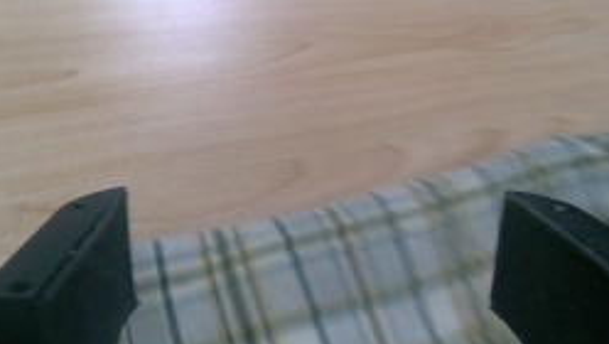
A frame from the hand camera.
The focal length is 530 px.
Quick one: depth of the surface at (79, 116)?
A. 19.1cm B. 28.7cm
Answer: A. 19.1cm
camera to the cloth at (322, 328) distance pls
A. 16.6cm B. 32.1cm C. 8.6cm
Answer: A. 16.6cm
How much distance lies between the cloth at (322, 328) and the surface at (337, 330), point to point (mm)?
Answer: 5mm
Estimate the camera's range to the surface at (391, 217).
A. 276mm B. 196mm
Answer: B. 196mm
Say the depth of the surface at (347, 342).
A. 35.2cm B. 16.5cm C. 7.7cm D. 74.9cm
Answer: B. 16.5cm
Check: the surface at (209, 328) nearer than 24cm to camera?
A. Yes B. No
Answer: A. Yes
